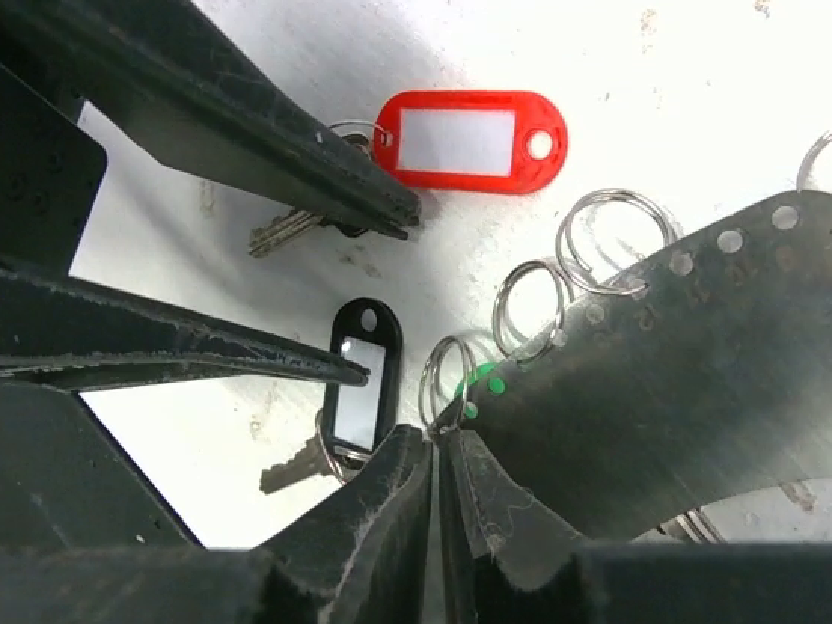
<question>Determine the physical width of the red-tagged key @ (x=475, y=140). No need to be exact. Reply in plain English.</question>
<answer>The width across the red-tagged key @ (x=475, y=140) works out to 2 centimeters.</answer>
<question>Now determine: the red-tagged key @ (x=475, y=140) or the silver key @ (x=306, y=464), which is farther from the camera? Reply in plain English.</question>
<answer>Looking at the red-tagged key @ (x=475, y=140) and the silver key @ (x=306, y=464), the one further back is the silver key.</answer>
